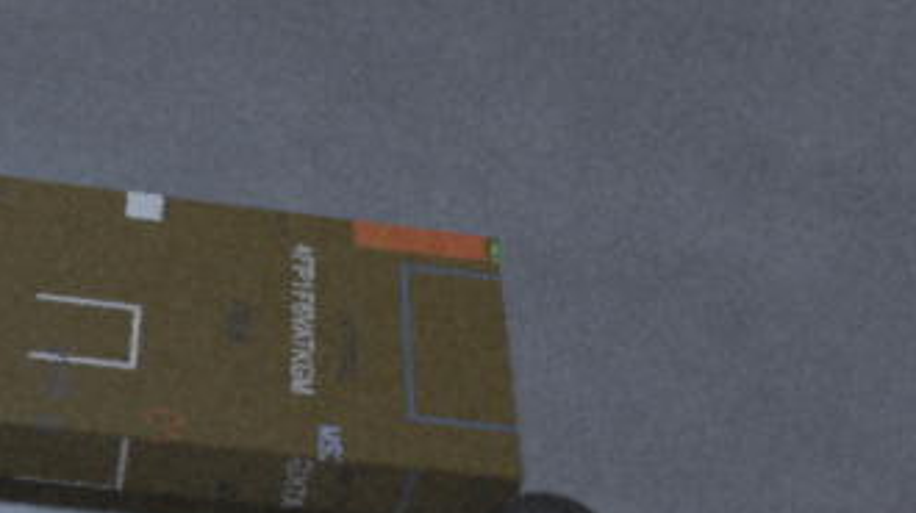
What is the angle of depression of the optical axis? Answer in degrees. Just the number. 40
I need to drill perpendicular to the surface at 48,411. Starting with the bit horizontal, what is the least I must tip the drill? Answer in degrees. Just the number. 89
